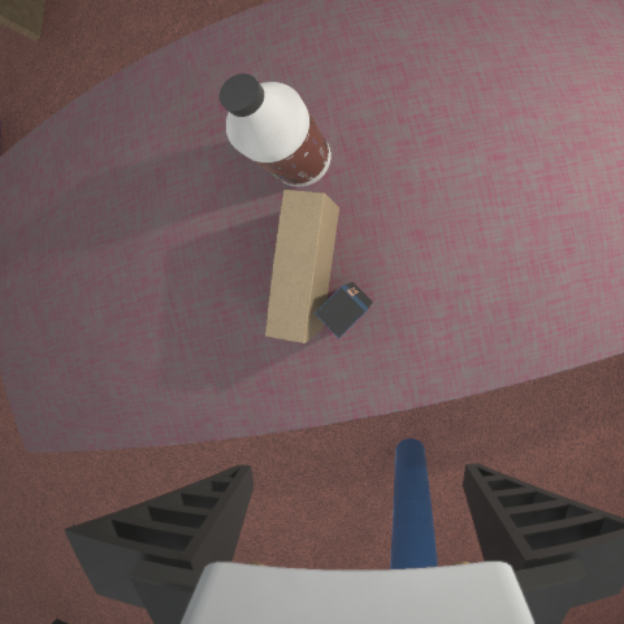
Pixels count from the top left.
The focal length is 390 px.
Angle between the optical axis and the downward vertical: 14°
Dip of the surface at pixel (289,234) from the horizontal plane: 0°
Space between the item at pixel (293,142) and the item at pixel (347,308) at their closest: 11.8 cm
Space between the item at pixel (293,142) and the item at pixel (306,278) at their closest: 2.1 cm
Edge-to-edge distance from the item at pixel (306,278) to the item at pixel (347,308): 0.5 cm
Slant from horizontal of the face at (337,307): 0°
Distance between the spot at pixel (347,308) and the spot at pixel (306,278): 4.5 cm
